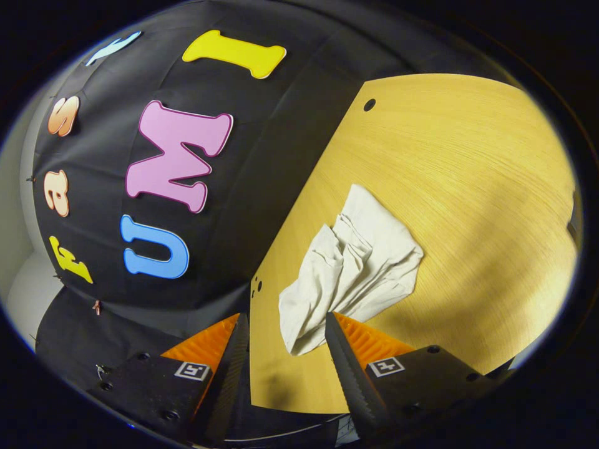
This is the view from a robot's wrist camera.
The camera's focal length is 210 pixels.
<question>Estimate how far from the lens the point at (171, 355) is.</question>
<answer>about 67 millimeters</answer>
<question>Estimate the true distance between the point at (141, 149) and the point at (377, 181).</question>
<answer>about 632 millimeters</answer>
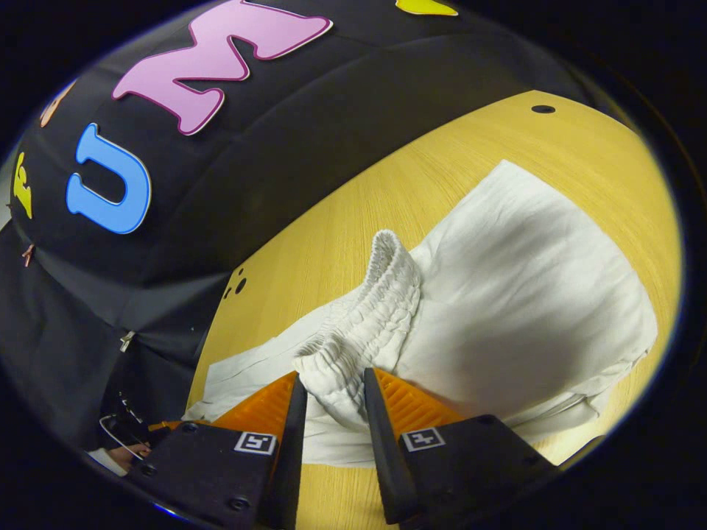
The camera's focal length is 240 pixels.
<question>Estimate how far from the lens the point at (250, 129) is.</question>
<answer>about 307 millimeters</answer>
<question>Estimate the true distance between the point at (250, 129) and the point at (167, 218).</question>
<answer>about 288 millimeters</answer>
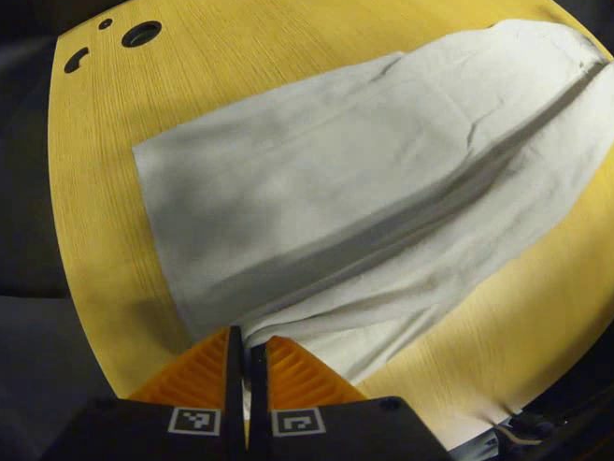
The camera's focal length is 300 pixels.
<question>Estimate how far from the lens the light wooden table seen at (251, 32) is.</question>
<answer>about 245 millimeters</answer>
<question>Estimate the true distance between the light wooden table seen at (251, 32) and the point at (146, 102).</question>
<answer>about 142 millimeters</answer>
